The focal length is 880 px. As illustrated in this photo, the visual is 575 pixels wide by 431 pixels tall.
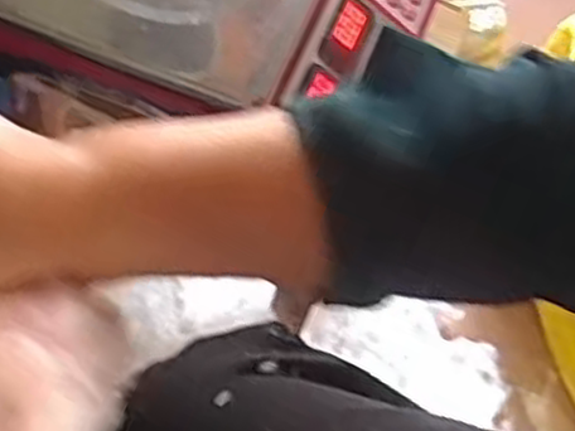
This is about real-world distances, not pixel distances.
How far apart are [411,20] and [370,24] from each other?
0.043 metres

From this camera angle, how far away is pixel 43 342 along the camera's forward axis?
0.254 metres

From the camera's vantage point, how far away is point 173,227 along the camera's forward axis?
28.8 centimetres

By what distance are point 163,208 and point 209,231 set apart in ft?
0.063

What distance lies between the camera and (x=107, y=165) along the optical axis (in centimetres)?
27.9

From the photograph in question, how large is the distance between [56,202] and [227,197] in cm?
6.0

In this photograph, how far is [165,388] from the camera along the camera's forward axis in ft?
1.539

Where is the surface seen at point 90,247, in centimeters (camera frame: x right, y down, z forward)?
(-6.1, 1.0, 27.1)

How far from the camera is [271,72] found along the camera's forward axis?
0.585 meters

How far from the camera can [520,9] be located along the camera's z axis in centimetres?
143.0

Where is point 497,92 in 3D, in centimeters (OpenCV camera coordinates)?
(7.5, -4.5, 32.4)

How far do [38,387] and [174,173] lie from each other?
8.0 cm

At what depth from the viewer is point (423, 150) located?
30.5 centimetres

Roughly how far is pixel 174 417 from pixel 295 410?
0.062m

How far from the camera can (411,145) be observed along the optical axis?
1.002 ft

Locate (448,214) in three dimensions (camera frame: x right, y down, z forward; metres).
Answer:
(0.053, -0.001, 0.300)

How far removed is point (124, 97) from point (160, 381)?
0.224 meters

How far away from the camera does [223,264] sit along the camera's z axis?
0.300 m
